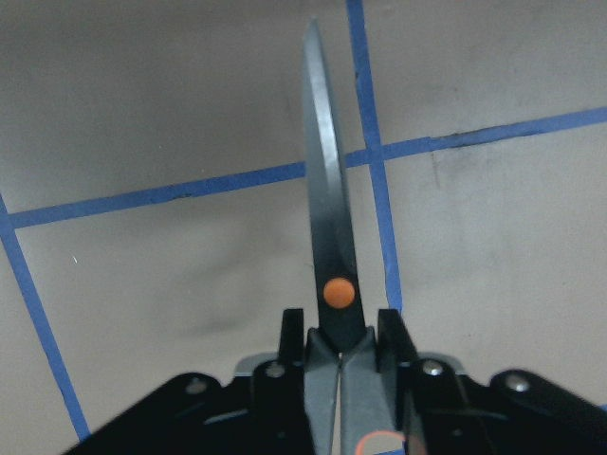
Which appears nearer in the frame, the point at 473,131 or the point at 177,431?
the point at 177,431

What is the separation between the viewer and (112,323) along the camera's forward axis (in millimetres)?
303

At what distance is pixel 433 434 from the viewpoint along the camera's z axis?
80 mm

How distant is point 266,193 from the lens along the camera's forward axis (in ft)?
0.948

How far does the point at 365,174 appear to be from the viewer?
291 millimetres

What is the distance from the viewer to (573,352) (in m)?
0.344

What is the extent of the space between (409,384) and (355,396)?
0.047 m

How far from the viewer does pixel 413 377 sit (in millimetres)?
111

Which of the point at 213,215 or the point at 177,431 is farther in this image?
the point at 213,215

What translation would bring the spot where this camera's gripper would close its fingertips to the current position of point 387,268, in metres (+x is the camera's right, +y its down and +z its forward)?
(0.042, -0.009, 0.152)

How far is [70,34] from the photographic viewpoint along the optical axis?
0.254 meters

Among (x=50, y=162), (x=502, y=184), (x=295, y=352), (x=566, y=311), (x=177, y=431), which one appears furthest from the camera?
(x=566, y=311)

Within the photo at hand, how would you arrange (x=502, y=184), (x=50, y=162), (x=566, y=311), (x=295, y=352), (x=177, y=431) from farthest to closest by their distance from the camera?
1. (x=566, y=311)
2. (x=502, y=184)
3. (x=50, y=162)
4. (x=295, y=352)
5. (x=177, y=431)

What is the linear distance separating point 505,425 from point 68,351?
0.297m

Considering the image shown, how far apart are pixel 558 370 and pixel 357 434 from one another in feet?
0.870

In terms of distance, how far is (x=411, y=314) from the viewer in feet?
1.059

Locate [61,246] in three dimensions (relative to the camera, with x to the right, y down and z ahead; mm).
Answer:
(-161, 13, 285)

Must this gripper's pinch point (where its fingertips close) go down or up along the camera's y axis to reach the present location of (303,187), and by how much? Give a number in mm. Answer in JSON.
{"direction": "up", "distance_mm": 64}

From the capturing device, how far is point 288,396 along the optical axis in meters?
0.102

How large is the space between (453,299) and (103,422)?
270 millimetres

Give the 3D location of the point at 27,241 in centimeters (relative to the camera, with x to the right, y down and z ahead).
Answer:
(-18.2, 1.0, 28.2)

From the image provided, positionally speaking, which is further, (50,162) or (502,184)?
(502,184)

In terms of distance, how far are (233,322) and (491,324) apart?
19.0 centimetres

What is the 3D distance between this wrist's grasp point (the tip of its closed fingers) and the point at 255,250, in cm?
15.0

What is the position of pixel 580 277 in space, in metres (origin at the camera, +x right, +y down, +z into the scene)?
(0.199, 0.038, 0.327)

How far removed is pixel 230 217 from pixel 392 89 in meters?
0.132

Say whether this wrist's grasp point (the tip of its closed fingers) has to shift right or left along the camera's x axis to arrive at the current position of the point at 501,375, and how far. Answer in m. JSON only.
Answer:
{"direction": "right", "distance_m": 0.035}
